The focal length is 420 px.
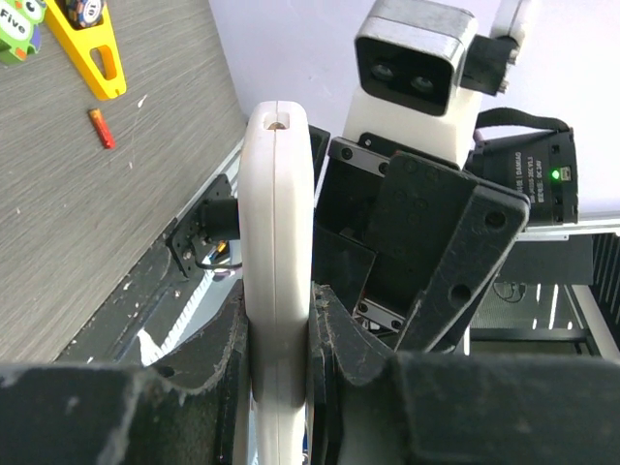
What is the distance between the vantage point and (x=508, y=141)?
0.246 meters

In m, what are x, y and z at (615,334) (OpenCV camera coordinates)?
(3.004, 1.007, 4.198)

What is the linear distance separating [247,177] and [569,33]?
2.568ft

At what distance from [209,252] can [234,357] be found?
0.574m

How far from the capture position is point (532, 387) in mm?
34

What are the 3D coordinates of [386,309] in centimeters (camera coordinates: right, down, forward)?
(3.9, 3.9, 21.6)

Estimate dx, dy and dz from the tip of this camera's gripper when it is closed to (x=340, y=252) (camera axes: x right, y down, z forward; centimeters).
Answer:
(2.4, -0.9, 6.3)

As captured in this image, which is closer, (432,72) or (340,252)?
(432,72)

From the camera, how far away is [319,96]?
0.802m

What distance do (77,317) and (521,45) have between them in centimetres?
42.2

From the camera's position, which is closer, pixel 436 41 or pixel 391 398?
pixel 391 398

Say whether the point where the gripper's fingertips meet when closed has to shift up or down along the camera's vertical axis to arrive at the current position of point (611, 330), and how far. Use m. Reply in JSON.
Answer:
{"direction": "down", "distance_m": 0.969}

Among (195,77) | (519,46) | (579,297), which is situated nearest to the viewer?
(519,46)

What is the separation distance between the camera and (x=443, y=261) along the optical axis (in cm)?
17.3

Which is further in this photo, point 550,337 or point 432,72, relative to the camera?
point 550,337

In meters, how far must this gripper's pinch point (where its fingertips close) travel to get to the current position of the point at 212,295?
0.530

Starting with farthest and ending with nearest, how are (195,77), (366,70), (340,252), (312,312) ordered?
1. (195,77)
2. (340,252)
3. (366,70)
4. (312,312)

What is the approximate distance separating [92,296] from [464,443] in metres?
0.459

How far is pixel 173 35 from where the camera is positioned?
594 millimetres

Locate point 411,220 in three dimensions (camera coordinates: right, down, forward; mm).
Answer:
(46, -5, 193)

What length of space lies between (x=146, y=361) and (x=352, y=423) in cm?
49.6

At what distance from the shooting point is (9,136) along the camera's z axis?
34.3 centimetres

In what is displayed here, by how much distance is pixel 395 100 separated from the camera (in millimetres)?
186

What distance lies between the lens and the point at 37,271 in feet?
1.186

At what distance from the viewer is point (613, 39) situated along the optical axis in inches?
26.29

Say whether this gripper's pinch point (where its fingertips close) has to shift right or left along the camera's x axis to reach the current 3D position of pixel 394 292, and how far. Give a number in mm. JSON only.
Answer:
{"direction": "right", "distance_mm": 51}

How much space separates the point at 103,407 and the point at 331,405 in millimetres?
44
